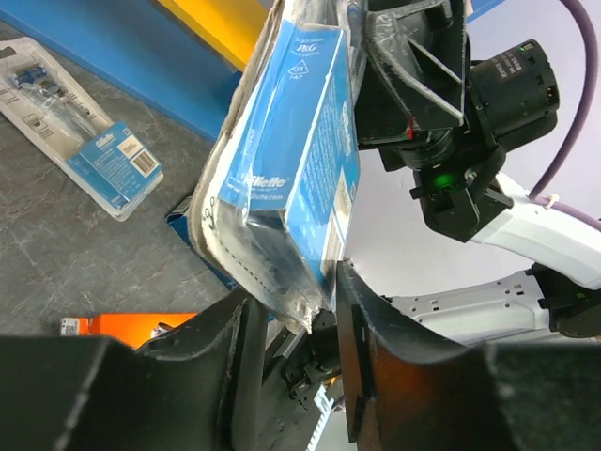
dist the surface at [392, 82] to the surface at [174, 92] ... 454 mm.
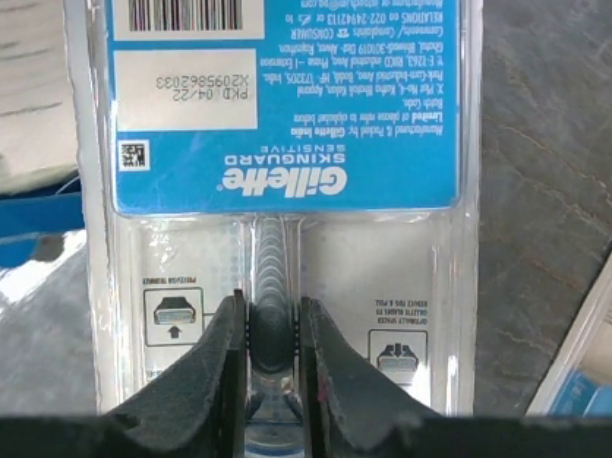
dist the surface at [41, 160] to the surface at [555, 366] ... 253 mm.
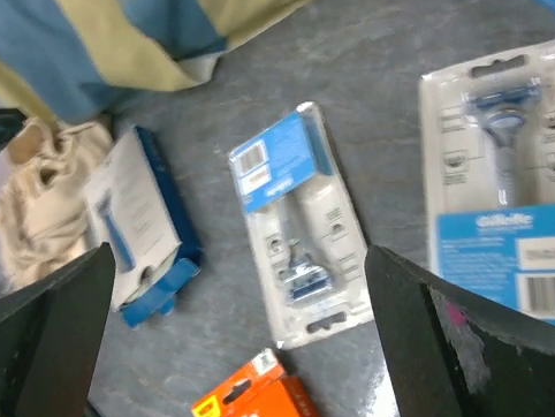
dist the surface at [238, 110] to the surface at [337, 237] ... 187 mm.
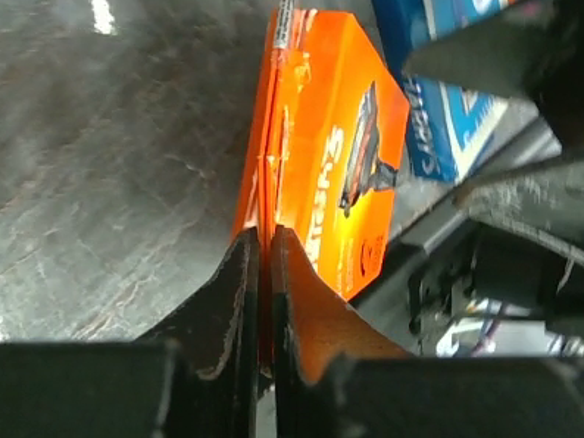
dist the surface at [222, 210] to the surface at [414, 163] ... 168 mm.
